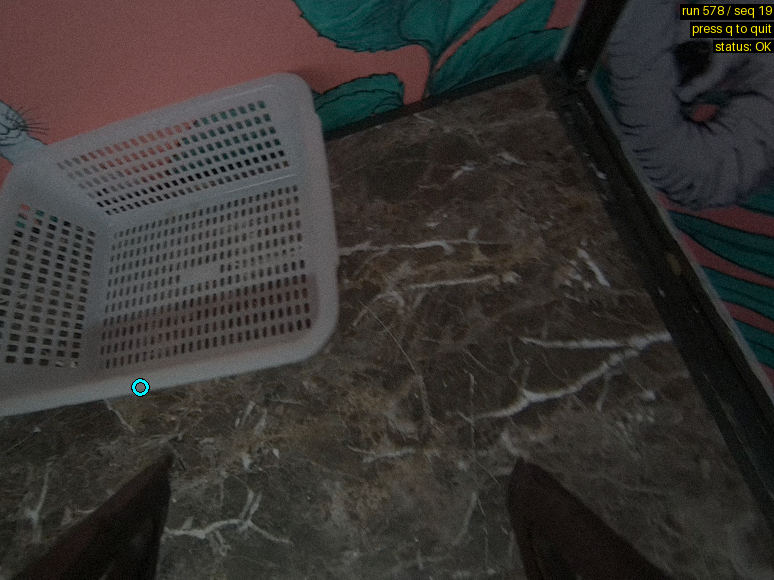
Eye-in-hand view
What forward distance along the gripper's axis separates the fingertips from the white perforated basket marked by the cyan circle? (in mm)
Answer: 138 mm
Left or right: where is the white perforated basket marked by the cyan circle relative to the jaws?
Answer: left
